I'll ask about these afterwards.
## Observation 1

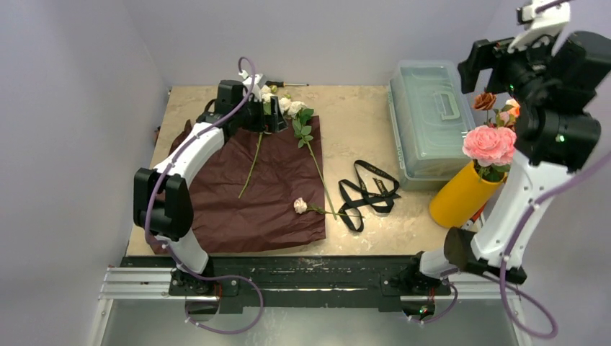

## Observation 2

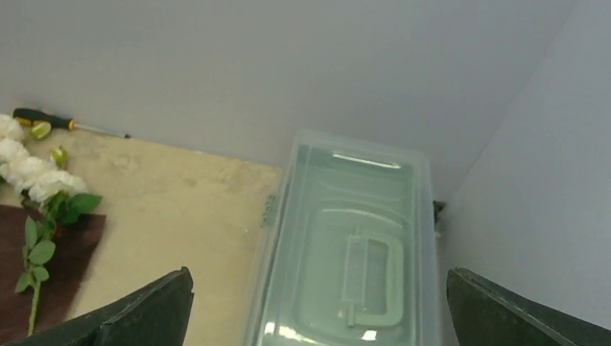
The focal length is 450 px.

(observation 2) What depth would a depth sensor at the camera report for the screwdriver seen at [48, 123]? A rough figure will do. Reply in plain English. That's 82 centimetres.
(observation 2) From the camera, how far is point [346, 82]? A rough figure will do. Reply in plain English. About 68 centimetres from the camera.
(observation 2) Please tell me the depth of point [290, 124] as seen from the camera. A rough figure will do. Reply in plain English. I'd say 77 centimetres.
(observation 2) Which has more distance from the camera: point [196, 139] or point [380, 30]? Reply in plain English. Probably point [196, 139].
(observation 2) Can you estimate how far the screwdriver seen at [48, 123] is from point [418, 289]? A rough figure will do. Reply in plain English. I get 70 centimetres.
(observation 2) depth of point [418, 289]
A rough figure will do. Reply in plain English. Around 50 centimetres.
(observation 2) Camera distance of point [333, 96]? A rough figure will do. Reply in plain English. Looks like 71 centimetres.
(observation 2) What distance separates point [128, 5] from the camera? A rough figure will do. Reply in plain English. Looks like 64 centimetres.
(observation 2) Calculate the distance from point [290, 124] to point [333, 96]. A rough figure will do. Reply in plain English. That's roughly 10 centimetres.
